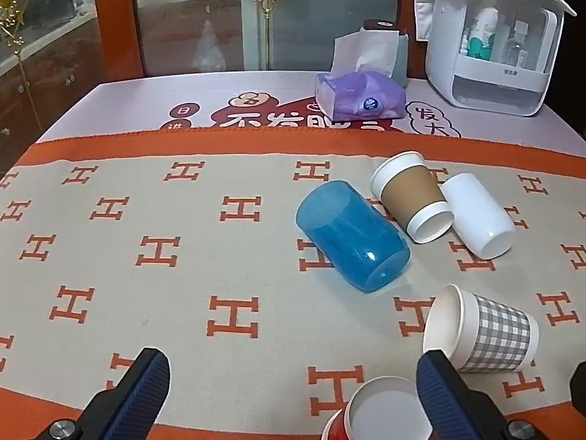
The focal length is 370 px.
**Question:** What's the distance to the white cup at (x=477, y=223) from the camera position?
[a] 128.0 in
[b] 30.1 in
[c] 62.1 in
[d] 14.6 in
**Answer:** d

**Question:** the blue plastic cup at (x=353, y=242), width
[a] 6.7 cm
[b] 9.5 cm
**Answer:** a

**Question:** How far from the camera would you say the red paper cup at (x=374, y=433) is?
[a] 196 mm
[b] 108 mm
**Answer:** a

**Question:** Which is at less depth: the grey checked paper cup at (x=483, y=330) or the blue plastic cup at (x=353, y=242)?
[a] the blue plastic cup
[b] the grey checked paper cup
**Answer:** b

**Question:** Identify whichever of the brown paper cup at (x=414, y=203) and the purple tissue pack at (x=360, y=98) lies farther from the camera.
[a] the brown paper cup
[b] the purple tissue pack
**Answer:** b

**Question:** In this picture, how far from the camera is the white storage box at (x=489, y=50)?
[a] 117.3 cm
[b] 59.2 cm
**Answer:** b

